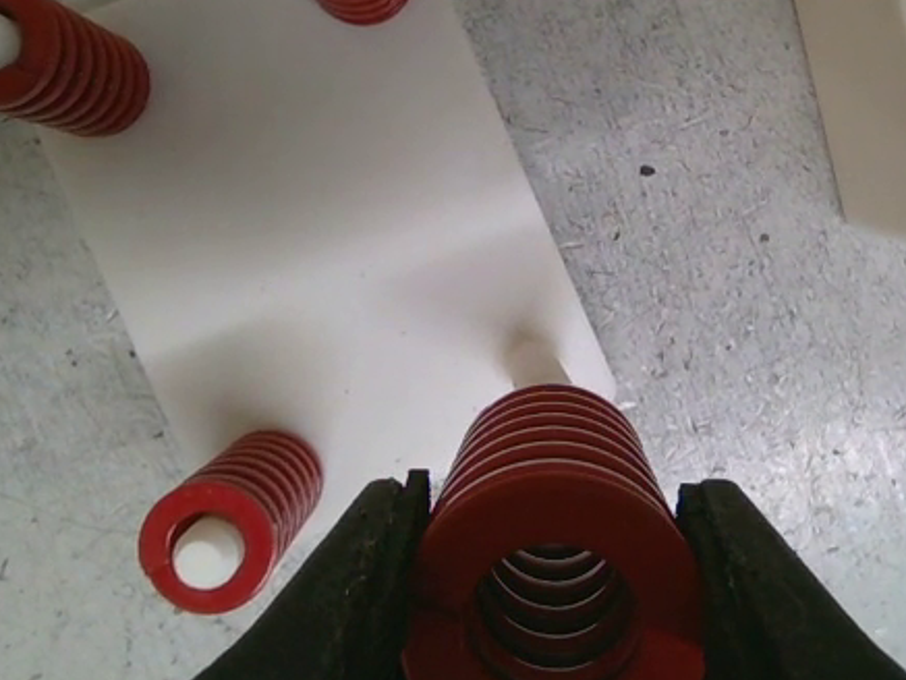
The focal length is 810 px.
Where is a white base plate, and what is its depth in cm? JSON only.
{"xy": [316, 229], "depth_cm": 22.9}
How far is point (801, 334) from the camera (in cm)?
25.5
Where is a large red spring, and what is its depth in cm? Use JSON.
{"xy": [554, 618], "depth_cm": 9.5}
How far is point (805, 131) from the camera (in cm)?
25.4
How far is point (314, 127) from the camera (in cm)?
22.8
